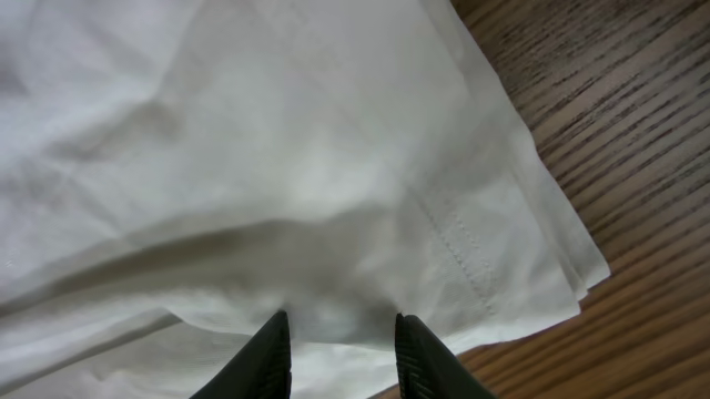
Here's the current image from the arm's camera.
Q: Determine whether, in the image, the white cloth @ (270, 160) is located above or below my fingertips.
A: Above.
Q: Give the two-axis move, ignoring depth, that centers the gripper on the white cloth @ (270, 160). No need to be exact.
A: Left 0.02 m / up 0.04 m.
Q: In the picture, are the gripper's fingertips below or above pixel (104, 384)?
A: Above.
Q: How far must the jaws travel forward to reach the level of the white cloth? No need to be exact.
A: 0.02 m.
